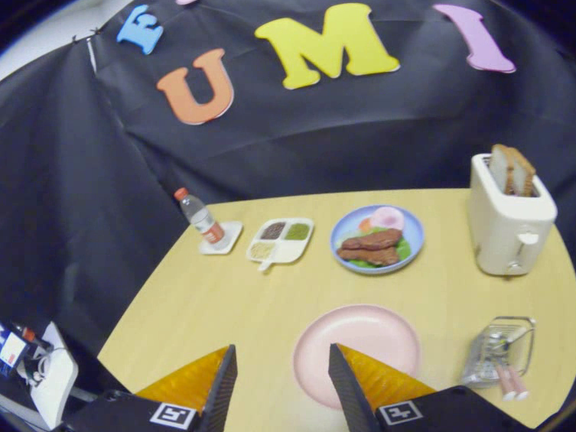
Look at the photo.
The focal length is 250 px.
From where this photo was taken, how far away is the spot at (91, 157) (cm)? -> 72.1 centimetres
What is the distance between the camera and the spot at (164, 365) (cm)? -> 38.0 centimetres
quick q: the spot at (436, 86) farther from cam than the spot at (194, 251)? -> No
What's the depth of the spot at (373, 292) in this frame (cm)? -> 41.6 centimetres
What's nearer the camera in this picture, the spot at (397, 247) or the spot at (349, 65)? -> The spot at (397, 247)
